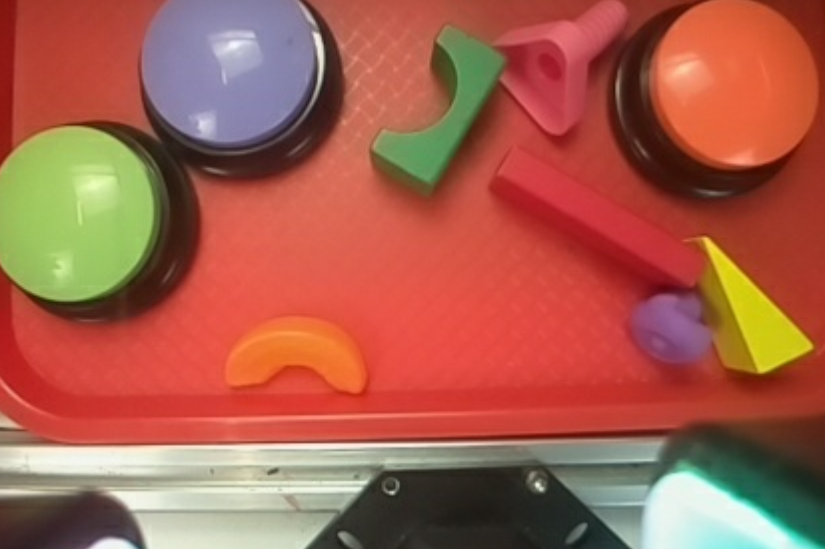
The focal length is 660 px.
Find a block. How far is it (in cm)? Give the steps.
Position in the image: (530, 184)
Endpoints: (499, 166), (699, 280)
Size in pixels = sqrt((699 - 499)^2 + (280 - 166)^2) = 230 px
Physical size ≈ 9.5 cm
Distance = focal length * physical size / size in pixels = 660 * 9.5 / 230 = 27.3 cm
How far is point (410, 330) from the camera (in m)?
0.289
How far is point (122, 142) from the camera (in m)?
0.261
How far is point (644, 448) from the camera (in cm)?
28.0
